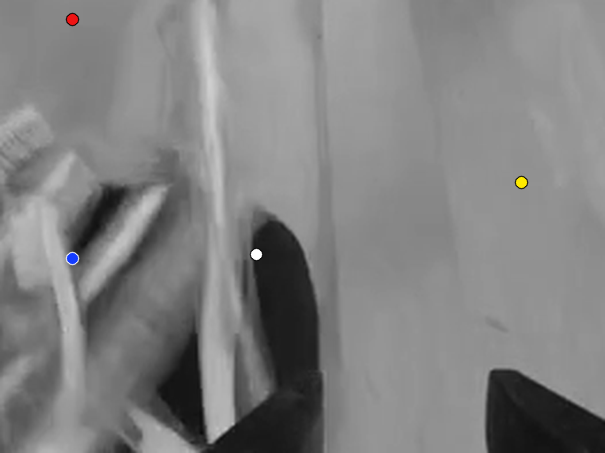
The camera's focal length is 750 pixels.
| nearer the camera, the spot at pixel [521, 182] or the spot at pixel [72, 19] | the spot at pixel [521, 182] |
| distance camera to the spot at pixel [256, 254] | 27.4 centimeters |
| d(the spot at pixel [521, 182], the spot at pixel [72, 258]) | 18.0 centimeters |
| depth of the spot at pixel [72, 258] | 25.0 centimeters |
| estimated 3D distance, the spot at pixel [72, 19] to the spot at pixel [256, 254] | 17.2 centimeters |
